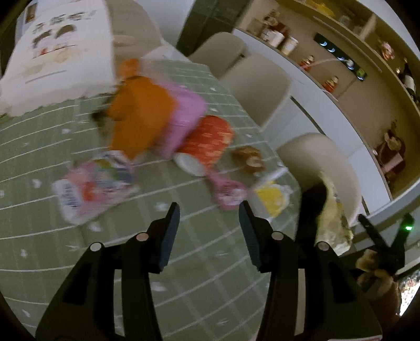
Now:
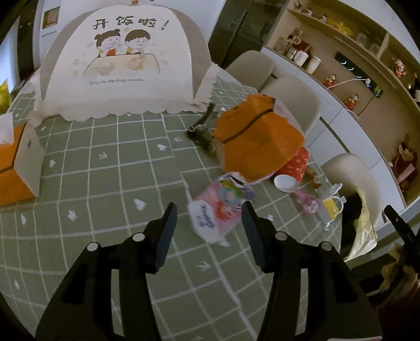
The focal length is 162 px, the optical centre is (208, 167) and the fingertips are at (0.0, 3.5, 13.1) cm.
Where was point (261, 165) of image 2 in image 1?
[136, 141]
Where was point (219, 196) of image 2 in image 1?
[89, 176]
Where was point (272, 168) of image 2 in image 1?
[142, 142]
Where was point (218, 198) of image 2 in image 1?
[88, 178]
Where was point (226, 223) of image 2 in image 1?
[92, 205]
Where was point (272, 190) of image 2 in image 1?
[176, 173]
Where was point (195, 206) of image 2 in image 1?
[58, 185]
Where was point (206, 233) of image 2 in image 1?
[70, 213]
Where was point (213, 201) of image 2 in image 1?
[81, 181]
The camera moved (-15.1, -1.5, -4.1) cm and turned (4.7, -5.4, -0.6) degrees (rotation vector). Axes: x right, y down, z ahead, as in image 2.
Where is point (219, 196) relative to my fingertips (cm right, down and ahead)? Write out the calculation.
Same point in image 1: (89, 176)
Lens distortion: too large to triangulate
Depth ≈ 21.7 cm
Right of the camera = (x - centre x) * depth / focal length = (219 - 208) * 21.7 / 162 = 1.5 cm
Down from the camera = (y - centre y) * depth / focal length = (196 - 167) * 21.7 / 162 = 3.9 cm
Offset = (right, down, depth) - fingertips = (1.5, 3.9, 21.7) - (0.0, 3.5, 13.1) = (1.5, 0.4, 8.6) cm
Would the fingertips close on that exact spot? no
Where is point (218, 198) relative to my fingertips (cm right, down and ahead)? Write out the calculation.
Same point in image 1: (88, 178)
Lens distortion: too large to triangulate
Depth ≈ 21.3 cm
Right of the camera = (x - centre x) * depth / focal length = (218 - 208) * 21.3 / 162 = 1.3 cm
Down from the camera = (y - centre y) * depth / focal length = (198 - 167) * 21.3 / 162 = 4.1 cm
Offset = (right, down, depth) - fingertips = (1.3, 4.1, 21.3) - (0.0, 3.5, 13.1) = (1.3, 0.6, 8.2) cm
Would the fingertips close on that exact spot? no
